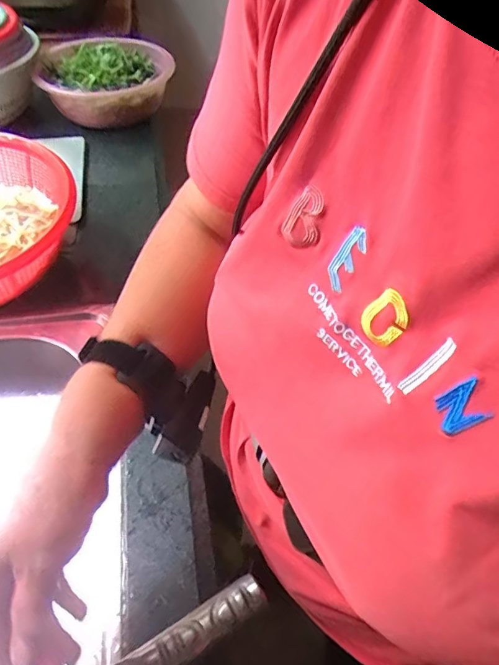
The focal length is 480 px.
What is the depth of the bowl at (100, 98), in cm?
90.9
